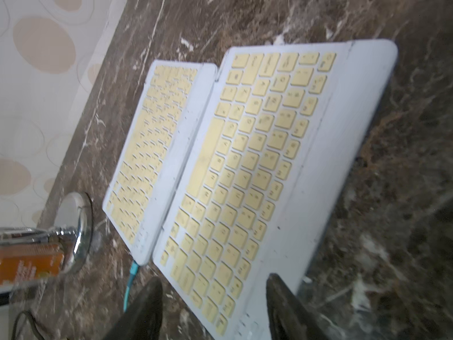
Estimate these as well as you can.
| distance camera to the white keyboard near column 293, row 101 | 16.0cm. |
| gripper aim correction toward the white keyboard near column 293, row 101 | Right by 6.4cm / up by 6.5cm. |
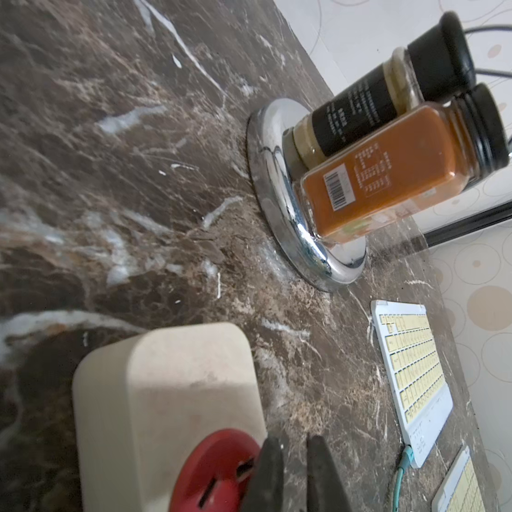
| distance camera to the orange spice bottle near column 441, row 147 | 15.5cm. |
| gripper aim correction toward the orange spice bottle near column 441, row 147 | Right by 7.5cm / up by 7.2cm. |
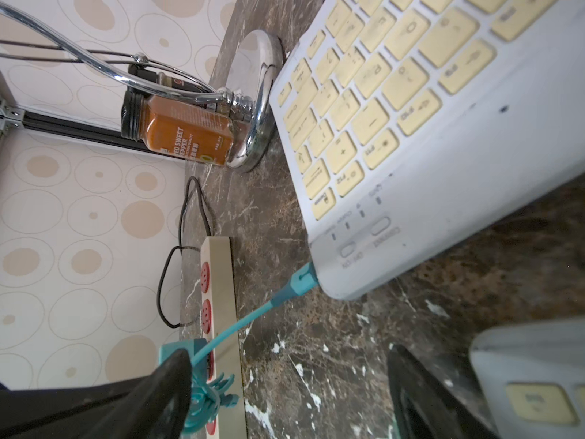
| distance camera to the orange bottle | 24.8cm. |
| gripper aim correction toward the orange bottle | Left by 11.3cm / up by 5.1cm. |
